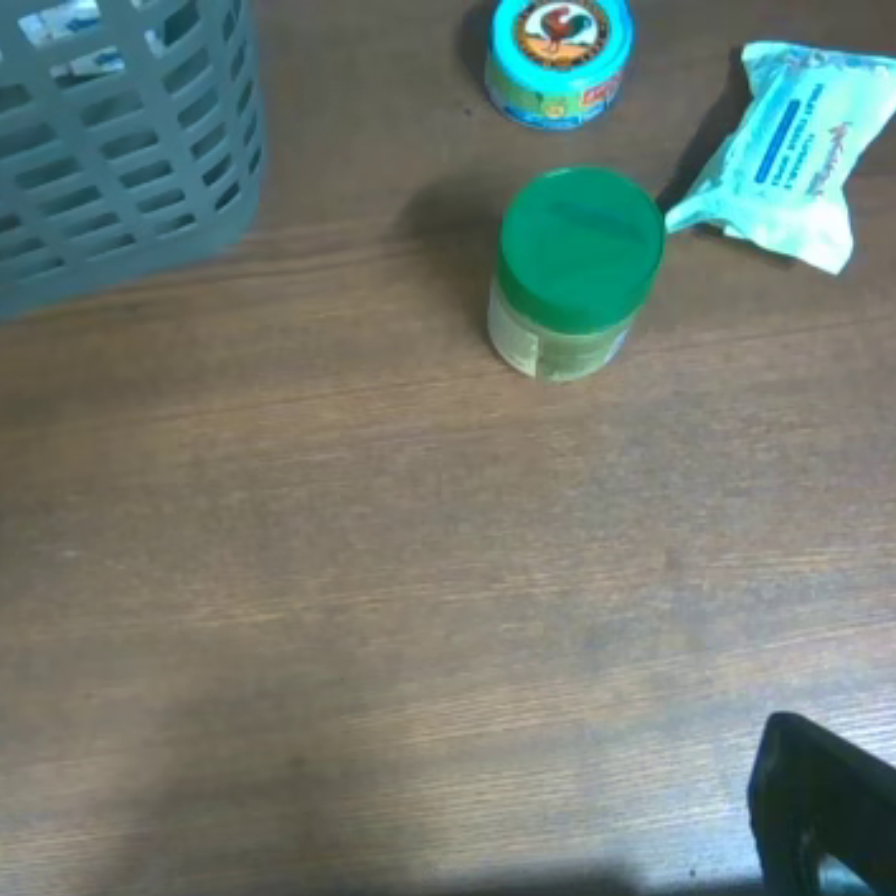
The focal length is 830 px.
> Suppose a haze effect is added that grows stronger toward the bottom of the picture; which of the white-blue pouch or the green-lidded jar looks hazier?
the green-lidded jar
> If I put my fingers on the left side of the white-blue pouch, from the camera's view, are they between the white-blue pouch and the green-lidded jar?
yes
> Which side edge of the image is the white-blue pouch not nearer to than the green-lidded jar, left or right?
left
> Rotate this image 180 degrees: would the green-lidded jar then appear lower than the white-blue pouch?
no
